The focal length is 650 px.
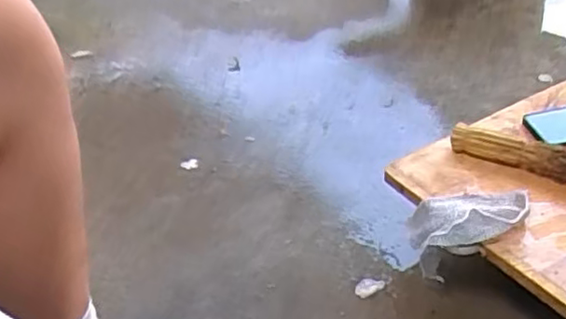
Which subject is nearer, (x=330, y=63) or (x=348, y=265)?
(x=348, y=265)

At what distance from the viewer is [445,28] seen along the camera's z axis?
4.771 feet

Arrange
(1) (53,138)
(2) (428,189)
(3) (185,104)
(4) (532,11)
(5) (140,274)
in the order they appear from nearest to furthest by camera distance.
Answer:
1. (1) (53,138)
2. (2) (428,189)
3. (5) (140,274)
4. (3) (185,104)
5. (4) (532,11)

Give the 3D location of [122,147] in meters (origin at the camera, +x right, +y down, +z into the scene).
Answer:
(-0.269, -0.019, 1.130)

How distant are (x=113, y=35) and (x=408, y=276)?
95.8cm

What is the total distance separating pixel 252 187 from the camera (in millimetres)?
1061

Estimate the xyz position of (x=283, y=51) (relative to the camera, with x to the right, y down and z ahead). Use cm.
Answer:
(0.1, -22.0, 133.9)

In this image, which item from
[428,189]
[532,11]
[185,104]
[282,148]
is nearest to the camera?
[428,189]

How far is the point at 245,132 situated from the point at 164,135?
0.138 m

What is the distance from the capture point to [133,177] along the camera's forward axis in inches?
42.12

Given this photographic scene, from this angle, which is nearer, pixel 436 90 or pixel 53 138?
pixel 53 138

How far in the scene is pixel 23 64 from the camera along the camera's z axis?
437mm

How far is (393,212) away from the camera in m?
0.962

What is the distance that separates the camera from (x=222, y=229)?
973mm

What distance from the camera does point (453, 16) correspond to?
1.516 metres

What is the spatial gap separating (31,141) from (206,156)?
653 mm

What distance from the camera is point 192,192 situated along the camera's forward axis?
1.050m

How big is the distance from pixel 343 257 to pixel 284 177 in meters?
0.214

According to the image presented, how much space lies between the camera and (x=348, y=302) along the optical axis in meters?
0.839

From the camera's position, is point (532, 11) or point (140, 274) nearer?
point (140, 274)

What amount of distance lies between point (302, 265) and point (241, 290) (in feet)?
0.296

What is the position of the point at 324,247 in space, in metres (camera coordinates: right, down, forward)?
(0.059, 0.126, 0.925)

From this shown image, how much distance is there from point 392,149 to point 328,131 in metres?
0.125
